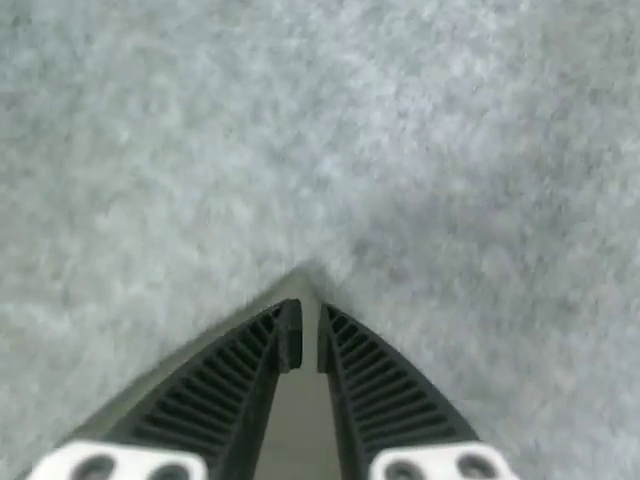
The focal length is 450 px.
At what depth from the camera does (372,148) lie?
0.145 m

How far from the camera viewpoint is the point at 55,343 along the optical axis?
0.495 feet

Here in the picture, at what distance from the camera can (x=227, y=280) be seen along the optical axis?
5.96 inches

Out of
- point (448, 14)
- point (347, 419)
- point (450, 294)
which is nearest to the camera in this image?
point (347, 419)

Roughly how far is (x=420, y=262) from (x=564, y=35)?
3.37 inches

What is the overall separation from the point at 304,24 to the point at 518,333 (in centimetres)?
12.8

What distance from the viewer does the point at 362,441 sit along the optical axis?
0.082 metres

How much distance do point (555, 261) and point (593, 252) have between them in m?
0.014

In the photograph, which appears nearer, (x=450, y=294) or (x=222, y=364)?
(x=222, y=364)

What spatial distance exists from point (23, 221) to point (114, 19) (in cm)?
6.7

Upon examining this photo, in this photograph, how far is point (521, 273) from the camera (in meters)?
0.160

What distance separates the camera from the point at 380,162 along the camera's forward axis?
14.7 centimetres

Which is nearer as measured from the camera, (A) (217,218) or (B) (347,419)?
(B) (347,419)

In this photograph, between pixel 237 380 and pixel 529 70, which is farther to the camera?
pixel 529 70

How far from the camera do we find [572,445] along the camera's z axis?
6.92 inches

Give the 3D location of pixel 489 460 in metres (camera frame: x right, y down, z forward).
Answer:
(0.027, 0.036, 0.075)

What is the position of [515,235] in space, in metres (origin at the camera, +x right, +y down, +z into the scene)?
(0.065, -0.002, 0.157)

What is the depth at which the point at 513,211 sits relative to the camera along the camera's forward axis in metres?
0.155

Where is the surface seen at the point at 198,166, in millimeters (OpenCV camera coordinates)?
(-41, -23, 141)

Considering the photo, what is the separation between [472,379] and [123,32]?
162mm

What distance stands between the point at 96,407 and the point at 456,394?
0.129 meters

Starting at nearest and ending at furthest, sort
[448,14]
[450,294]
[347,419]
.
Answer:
[347,419], [448,14], [450,294]

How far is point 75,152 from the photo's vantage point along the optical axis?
0.448 feet
